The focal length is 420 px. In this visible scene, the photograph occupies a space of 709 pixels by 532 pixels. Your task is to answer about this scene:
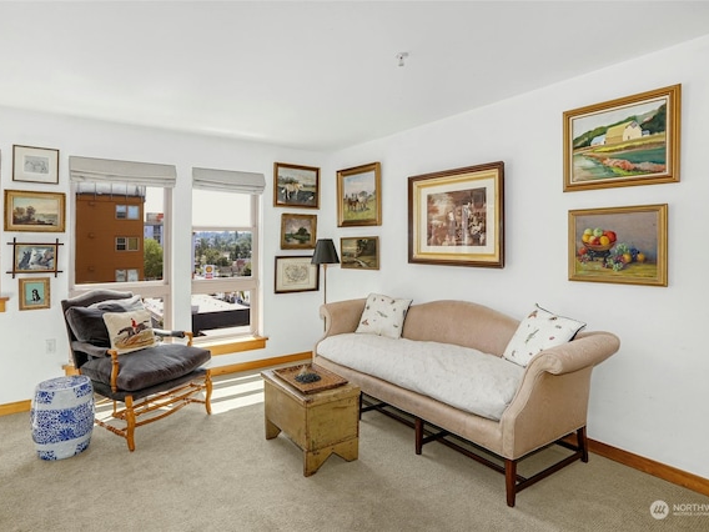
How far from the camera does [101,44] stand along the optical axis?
2416 millimetres

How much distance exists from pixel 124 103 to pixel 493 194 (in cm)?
317

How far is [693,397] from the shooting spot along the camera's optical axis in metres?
2.51

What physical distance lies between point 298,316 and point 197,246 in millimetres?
1499

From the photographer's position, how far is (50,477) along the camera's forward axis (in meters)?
2.51

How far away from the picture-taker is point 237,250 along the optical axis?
194 inches

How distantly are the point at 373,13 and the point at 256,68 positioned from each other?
39.3 inches

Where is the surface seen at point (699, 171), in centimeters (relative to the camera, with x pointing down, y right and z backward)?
(-55, 201, -248)

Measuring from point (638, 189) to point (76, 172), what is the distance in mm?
4520

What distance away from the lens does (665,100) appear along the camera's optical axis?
102 inches

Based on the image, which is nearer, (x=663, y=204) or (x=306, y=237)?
(x=663, y=204)

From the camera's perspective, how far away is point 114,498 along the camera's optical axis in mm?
2305

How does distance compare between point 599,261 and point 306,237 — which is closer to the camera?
point 599,261

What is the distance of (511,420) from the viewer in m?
2.28

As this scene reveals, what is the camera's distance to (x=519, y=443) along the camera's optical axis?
230 cm

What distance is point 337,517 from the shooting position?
217 centimetres

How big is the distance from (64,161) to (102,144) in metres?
0.37

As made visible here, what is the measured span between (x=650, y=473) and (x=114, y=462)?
3.43m

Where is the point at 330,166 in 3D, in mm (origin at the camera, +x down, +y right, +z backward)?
(-1295, -323, -5411)

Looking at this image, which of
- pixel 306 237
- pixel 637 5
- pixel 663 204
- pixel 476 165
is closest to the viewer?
pixel 637 5

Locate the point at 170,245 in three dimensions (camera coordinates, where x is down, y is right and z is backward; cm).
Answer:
(-22, -197, -439)

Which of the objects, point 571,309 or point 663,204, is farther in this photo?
point 571,309

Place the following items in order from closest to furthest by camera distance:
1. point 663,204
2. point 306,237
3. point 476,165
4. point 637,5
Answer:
point 637,5 < point 663,204 < point 476,165 < point 306,237
